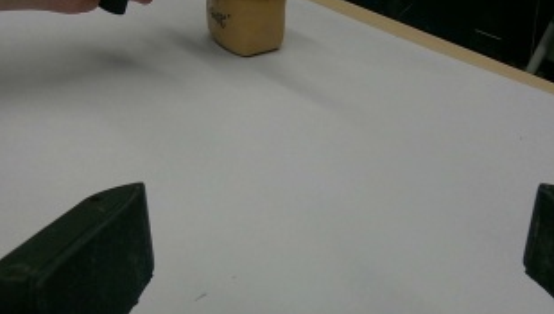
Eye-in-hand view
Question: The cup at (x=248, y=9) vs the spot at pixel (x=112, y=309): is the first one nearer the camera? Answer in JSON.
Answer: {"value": false}

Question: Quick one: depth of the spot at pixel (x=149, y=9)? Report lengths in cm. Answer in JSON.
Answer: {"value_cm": 48.1}

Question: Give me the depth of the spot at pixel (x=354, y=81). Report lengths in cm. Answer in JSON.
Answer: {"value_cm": 37.1}

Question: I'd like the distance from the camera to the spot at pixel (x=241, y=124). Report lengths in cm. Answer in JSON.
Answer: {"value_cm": 30.7}

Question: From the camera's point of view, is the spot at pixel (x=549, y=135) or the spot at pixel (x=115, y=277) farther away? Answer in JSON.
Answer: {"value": "spot at pixel (x=549, y=135)"}

